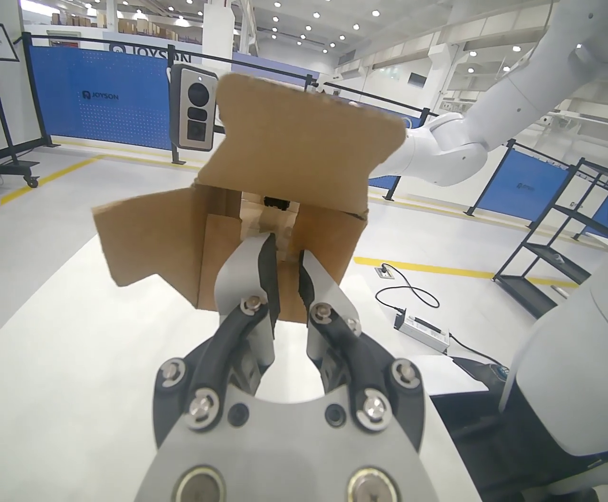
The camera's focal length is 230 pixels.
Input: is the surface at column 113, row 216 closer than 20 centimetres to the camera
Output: yes
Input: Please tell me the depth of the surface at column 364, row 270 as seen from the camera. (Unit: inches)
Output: 67.2 inches
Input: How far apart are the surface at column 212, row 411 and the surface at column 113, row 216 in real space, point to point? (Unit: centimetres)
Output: 7.9 centimetres
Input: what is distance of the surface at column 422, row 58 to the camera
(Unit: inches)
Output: 172.3 inches
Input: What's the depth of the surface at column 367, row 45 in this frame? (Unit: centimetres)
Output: 484.0 centimetres
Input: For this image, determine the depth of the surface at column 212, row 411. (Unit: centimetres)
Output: 5.5 centimetres
